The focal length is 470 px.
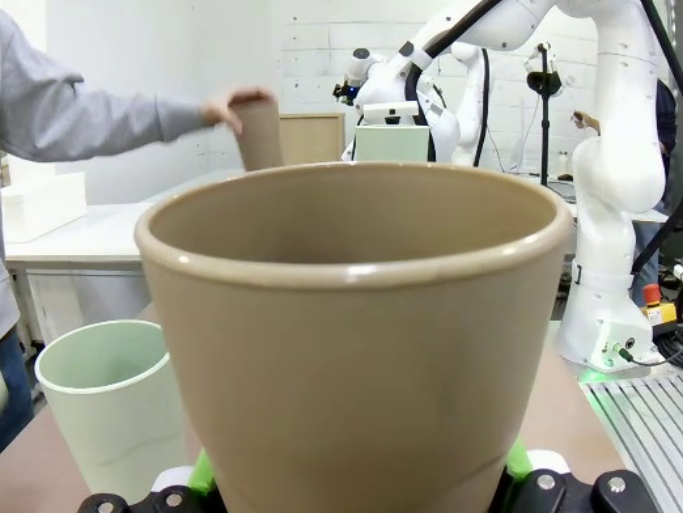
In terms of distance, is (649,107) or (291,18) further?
(291,18)

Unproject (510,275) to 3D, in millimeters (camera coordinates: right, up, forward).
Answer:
(22, -2, 59)

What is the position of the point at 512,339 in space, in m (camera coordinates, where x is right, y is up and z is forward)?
(0.025, -0.012, 0.066)

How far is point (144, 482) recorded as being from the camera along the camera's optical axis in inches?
9.71

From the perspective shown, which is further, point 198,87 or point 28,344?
point 198,87

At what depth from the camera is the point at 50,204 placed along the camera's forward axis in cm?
125.4

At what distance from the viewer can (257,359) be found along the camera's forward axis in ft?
0.200

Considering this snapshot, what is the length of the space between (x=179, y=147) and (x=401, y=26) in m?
1.856

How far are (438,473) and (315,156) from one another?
2301mm

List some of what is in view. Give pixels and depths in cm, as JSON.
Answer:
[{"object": "cup", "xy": [351, 373], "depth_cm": 6.0}, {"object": "white basket", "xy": [43, 204], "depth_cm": 122.6}]

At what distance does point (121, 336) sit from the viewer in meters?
0.293

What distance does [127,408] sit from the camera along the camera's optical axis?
0.226 m

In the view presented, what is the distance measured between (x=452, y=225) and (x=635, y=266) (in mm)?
822

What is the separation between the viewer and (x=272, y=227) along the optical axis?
11.6 cm

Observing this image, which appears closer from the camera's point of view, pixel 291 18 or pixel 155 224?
pixel 155 224

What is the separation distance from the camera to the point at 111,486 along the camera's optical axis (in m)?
0.240

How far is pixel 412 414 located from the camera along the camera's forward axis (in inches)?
2.53

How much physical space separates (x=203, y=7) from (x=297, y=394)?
12.509 feet
